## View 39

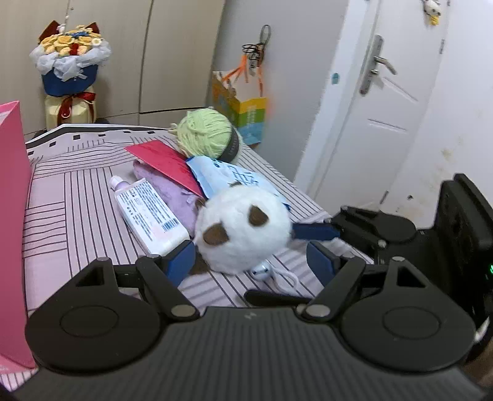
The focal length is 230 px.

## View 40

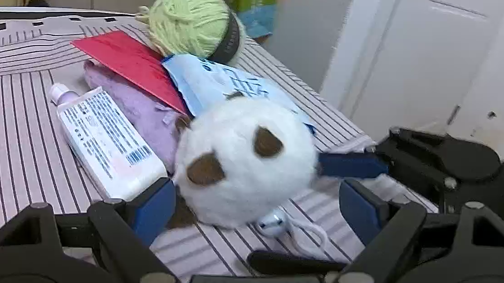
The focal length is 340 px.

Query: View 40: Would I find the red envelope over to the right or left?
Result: Left
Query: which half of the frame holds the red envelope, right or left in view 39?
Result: Left
